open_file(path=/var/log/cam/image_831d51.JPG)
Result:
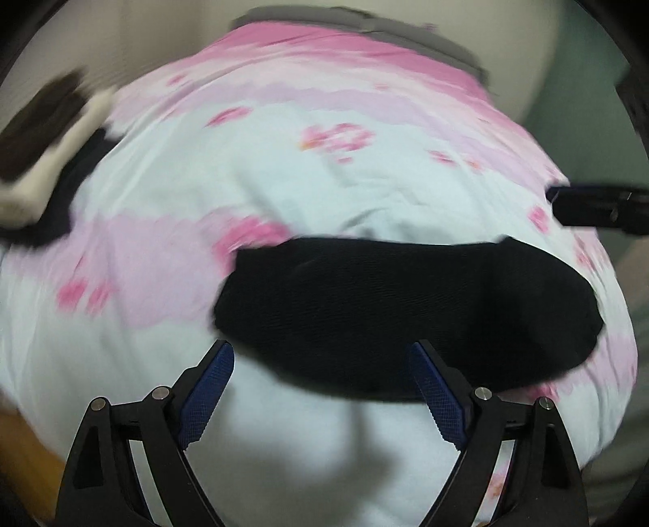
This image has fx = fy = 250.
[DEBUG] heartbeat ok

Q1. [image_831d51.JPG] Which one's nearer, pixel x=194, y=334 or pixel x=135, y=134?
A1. pixel x=194, y=334

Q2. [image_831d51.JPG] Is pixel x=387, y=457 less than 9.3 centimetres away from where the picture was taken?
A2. no

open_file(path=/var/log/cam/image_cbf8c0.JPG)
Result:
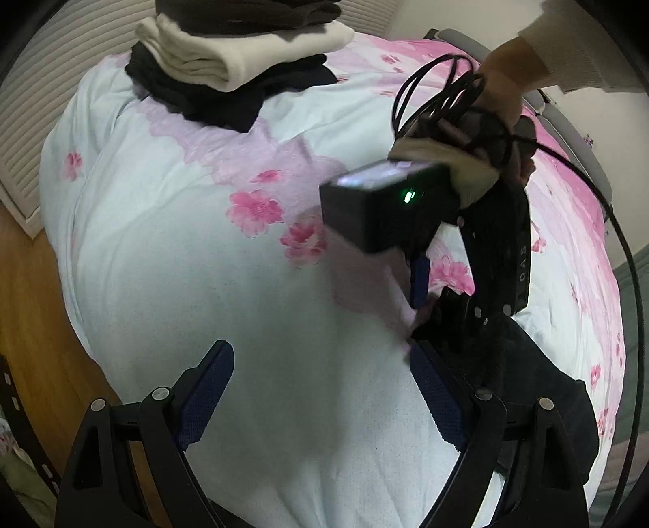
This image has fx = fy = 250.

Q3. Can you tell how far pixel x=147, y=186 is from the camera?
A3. 18.4 centimetres

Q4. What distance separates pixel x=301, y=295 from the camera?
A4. 17.2 centimetres

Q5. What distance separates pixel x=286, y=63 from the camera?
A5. 24.1 centimetres

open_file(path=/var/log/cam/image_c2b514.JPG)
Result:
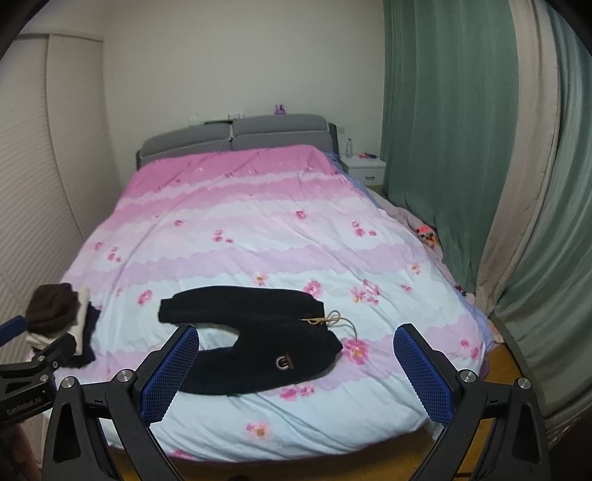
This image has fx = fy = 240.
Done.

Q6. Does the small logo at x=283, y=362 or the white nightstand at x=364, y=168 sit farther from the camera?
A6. the white nightstand

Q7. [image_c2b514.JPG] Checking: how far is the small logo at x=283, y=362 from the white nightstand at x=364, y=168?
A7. 214.2 centimetres

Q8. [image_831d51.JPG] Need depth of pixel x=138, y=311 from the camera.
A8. 17.6 centimetres

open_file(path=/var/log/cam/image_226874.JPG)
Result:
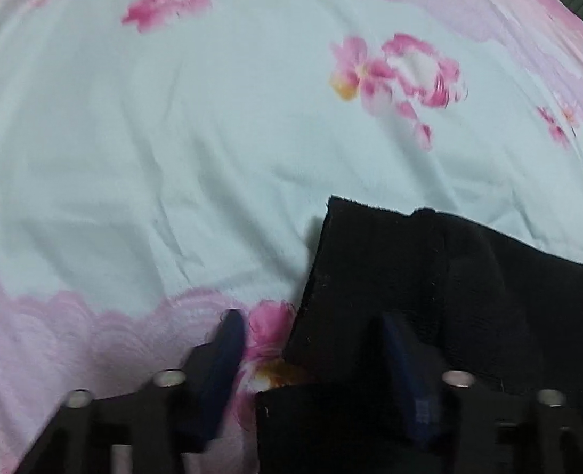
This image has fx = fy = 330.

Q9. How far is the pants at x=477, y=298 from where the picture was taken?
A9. 12.0 centimetres

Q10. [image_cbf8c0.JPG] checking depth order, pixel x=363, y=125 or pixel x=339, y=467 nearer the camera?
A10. pixel x=339, y=467

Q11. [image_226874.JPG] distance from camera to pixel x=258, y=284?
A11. 15.0 centimetres

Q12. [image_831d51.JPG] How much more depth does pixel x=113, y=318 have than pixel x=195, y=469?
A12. 4.3 centimetres

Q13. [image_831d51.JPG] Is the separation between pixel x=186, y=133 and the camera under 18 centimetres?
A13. no

